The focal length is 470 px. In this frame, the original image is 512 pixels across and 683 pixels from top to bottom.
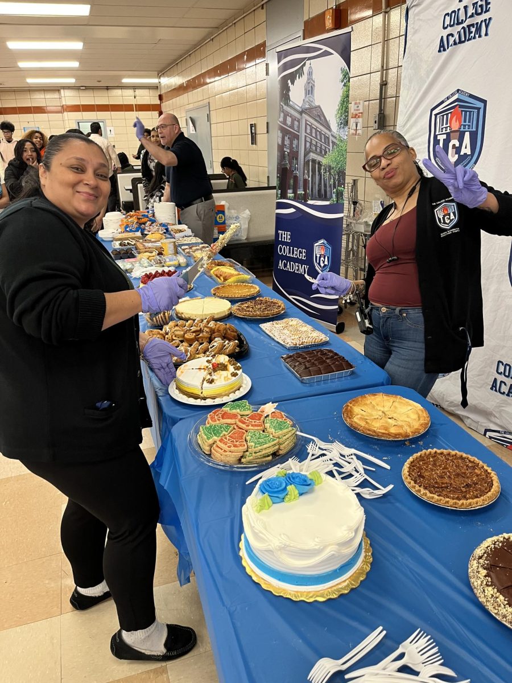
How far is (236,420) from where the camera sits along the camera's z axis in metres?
1.35

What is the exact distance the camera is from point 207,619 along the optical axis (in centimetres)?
98

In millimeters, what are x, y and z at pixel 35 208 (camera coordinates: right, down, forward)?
(-534, -322, 1137)

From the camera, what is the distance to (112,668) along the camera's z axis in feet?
5.19

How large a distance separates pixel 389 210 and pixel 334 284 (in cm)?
40

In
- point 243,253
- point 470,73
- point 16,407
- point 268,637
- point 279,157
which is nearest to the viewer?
point 268,637

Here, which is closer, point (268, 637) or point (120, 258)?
point (268, 637)

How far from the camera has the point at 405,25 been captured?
3.06 metres

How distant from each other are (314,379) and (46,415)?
904 mm

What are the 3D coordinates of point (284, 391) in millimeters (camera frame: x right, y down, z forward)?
(100, 179, 1665)

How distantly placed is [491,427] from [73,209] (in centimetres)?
268

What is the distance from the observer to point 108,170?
1322mm

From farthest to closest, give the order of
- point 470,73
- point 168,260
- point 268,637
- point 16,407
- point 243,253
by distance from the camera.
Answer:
point 243,253, point 168,260, point 470,73, point 16,407, point 268,637

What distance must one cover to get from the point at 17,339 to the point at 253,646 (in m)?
0.87

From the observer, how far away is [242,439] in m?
1.27

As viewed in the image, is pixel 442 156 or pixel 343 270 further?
pixel 343 270

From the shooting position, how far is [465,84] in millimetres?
2670

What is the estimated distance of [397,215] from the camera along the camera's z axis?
1952mm

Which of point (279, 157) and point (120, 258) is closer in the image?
point (120, 258)

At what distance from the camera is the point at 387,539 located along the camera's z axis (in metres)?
1.02

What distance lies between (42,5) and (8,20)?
37.0 inches

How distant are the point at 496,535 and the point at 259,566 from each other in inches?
20.2

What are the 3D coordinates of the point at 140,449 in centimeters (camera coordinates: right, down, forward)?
(-36, 34, 146)
